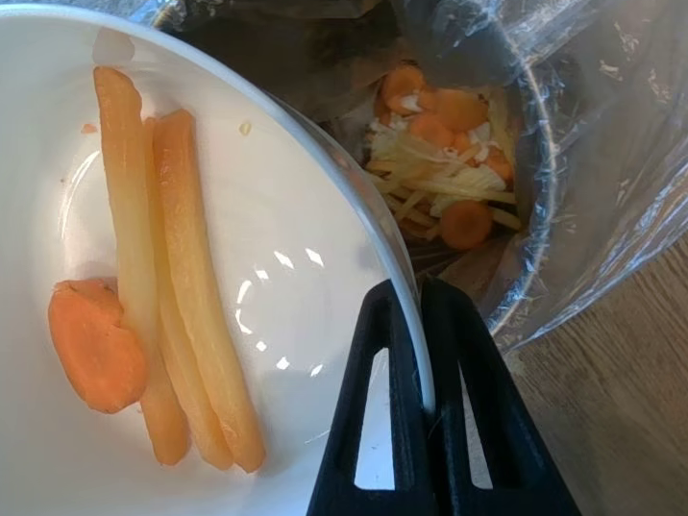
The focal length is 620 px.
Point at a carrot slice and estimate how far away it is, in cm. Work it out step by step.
Position in the image: (192, 269)
Edges: (165, 117), (240, 465)
Apparent span = √((240 - 165)² + (465 - 117)²) = 356 px
Real span ≈ 8.0 cm
Depth = focal length · real span / apparent span = 620 · 8.0 / 356 = 13.9 cm
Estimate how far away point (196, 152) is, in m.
0.129
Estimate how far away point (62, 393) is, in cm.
15.0
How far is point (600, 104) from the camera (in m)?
0.221
